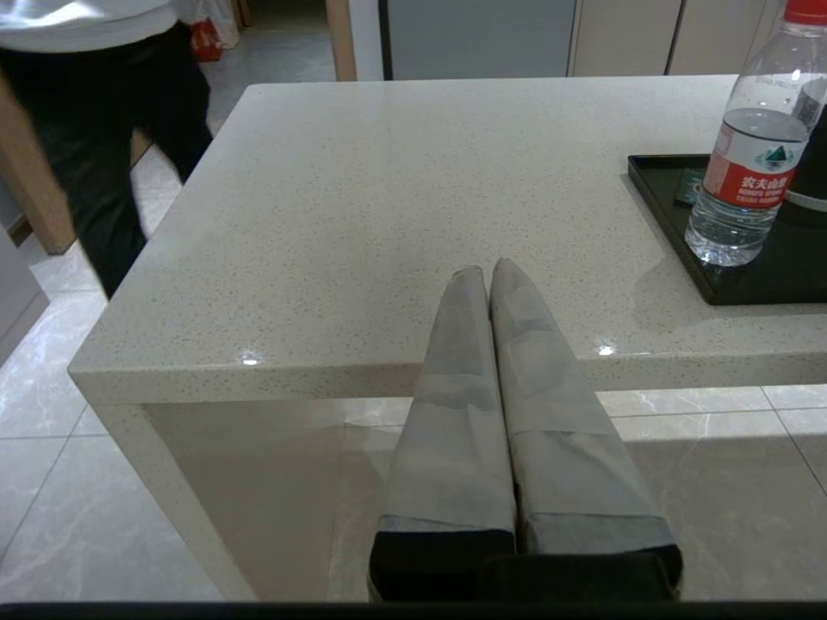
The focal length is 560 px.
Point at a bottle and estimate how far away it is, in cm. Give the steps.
Location: (777, 97)
Edge pixels: (724, 114), (805, 143)
Apparent span = sqrt((805 - 724)**2 + (143 - 114)**2) = 86 px
Real span ~ 6.3 cm
Depth = focal length * real span / apparent span = 560 * 6.3 / 86 = 41.0 cm
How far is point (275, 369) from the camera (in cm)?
42.1
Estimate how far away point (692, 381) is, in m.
0.447
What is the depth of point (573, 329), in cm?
45.2
